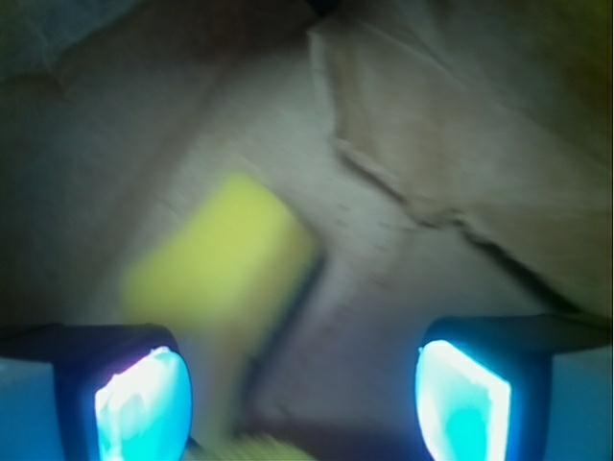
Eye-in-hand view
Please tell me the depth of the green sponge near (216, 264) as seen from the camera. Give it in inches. 3.1 in
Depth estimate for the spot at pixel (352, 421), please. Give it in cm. 9.5 cm
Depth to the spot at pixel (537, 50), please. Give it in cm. 9.5 cm
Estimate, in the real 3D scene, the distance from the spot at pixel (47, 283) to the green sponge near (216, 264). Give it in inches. 2.5 in
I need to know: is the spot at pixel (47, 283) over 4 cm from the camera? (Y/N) Y
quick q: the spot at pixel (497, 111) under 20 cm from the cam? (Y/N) Y
